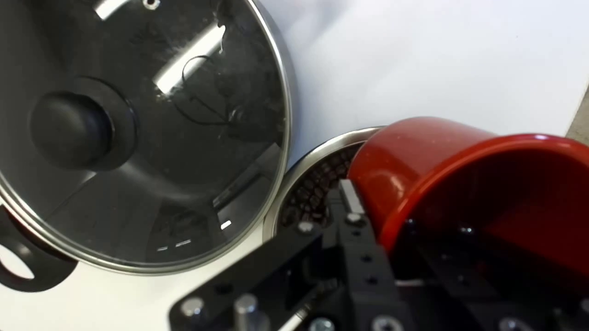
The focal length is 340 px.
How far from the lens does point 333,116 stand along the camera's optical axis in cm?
32.7

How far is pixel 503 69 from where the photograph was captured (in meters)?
0.290

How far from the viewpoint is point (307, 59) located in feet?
1.027

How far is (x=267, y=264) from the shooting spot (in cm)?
10.3

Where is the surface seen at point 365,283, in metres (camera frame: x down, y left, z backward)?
(0.031, -0.019, -0.089)

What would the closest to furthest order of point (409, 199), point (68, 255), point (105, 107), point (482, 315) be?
point (482, 315), point (409, 199), point (105, 107), point (68, 255)

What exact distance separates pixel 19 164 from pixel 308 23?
27.2 centimetres

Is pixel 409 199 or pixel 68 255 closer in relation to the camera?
pixel 409 199

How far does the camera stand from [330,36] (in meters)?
0.303

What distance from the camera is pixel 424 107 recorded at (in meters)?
0.310

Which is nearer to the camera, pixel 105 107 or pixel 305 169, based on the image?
pixel 105 107

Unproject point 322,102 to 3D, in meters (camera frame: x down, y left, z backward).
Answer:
(-0.061, -0.027, -0.324)

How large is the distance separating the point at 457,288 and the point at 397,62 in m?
0.249

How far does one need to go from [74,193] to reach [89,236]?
0.140ft

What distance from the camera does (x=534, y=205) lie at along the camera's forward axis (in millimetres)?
164

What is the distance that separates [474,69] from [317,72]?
13.7 centimetres

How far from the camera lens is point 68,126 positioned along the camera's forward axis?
0.194 m
